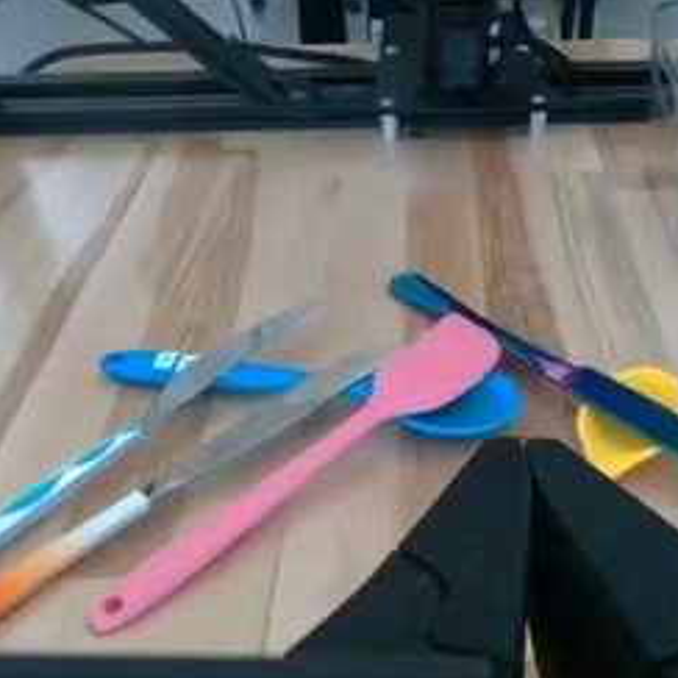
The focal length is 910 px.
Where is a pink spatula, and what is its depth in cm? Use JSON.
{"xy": [448, 359], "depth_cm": 41.3}
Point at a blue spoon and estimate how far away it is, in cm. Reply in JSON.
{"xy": [479, 415], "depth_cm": 39.7}
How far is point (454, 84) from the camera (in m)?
0.651
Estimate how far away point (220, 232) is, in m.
0.549
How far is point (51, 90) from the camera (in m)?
0.688
